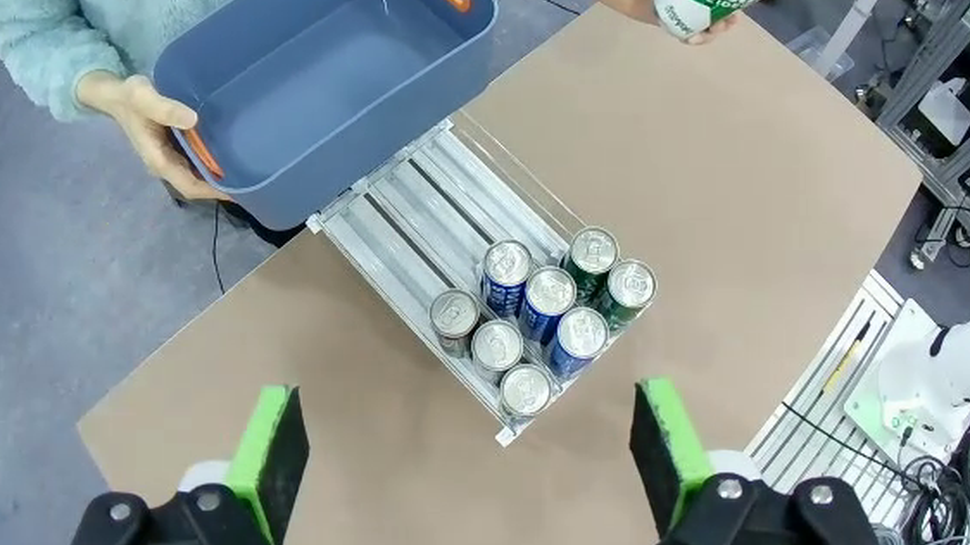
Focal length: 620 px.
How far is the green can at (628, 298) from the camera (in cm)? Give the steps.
True size ≈ 5.0 cm
Endpoints: (608, 277), (642, 312)
Size in the image = sqrt((642 - 608)^2 + (312 - 277)^2) = 49 px
Distance = focal length * true size / size in the image = 620 * 5.0 / 49 = 63.3 cm
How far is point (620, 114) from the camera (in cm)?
86.9
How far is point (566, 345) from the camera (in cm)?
59.2
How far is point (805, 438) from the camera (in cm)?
79.9
